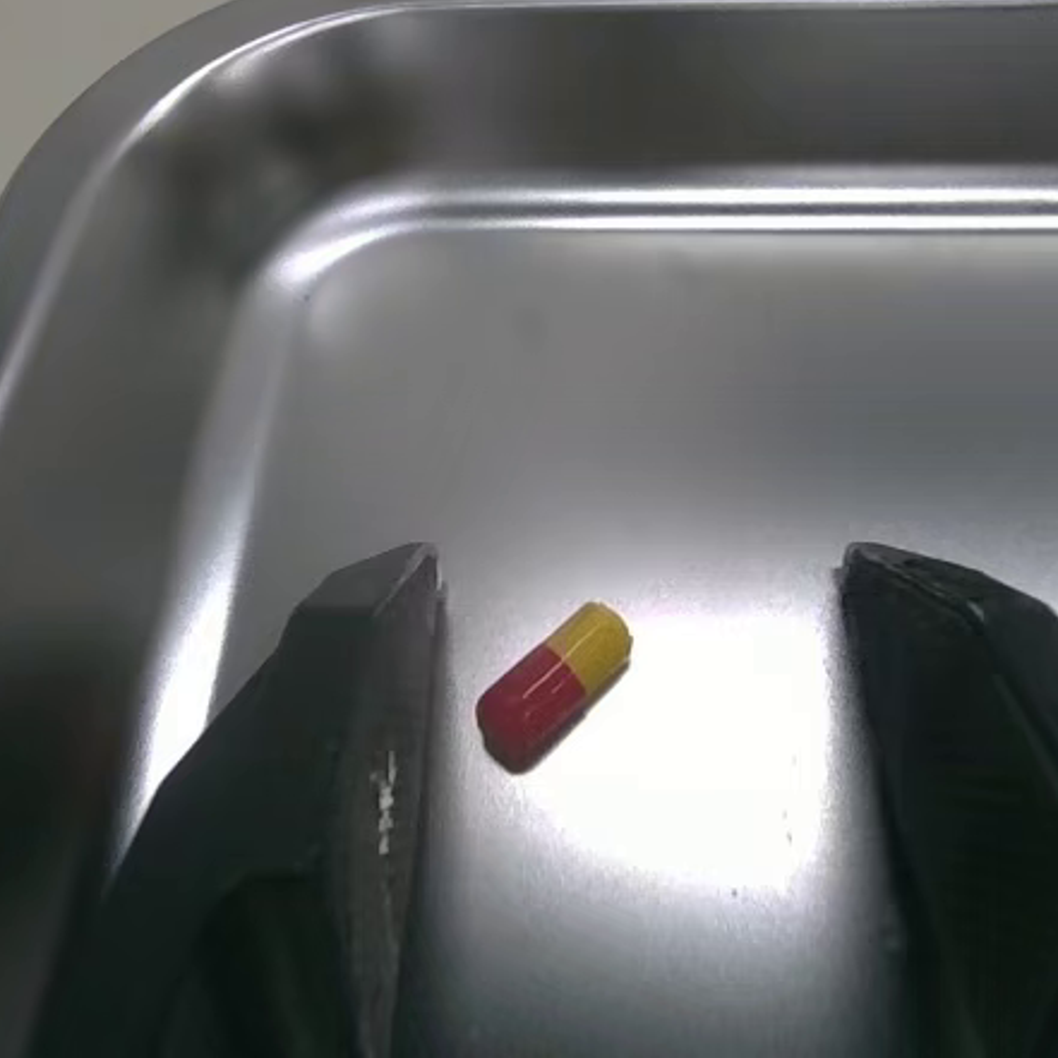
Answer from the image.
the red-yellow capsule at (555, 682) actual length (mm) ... 19
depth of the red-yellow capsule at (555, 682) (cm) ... 9
